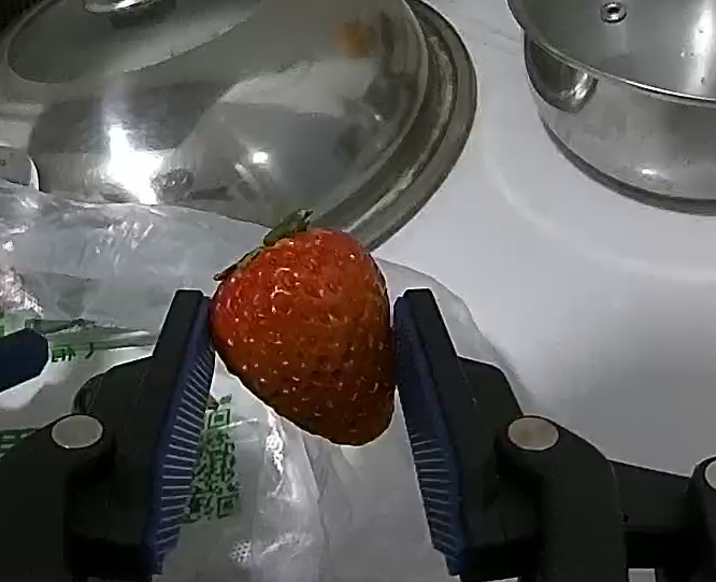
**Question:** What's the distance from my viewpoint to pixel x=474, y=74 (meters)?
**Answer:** 0.324m

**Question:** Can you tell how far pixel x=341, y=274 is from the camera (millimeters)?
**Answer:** 115mm

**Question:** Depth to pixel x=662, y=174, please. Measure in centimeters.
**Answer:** 23.6cm

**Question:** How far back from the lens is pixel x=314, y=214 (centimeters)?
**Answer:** 27.1cm

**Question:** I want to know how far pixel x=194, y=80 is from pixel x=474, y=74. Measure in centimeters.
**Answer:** 14.4cm

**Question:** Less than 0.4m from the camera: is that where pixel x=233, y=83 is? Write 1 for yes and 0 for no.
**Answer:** 1

